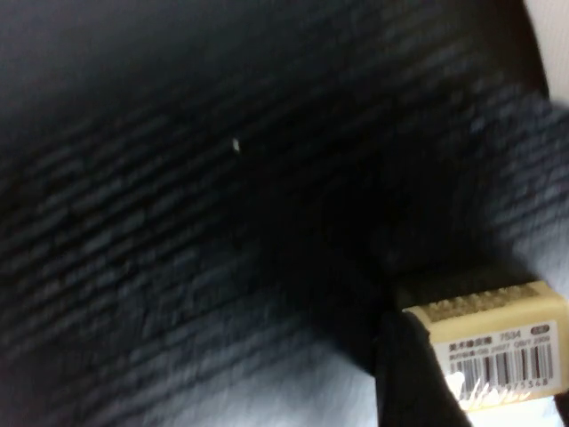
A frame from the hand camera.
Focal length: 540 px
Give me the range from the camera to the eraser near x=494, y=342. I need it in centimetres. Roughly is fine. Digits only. 11
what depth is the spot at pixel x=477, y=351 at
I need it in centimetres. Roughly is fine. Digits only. 11
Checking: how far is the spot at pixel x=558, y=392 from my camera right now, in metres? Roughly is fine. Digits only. 0.11
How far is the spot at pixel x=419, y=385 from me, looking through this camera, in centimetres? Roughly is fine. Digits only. 8
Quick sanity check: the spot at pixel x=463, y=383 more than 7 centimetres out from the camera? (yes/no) Yes
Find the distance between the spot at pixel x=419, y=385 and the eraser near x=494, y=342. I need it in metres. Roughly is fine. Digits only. 0.04
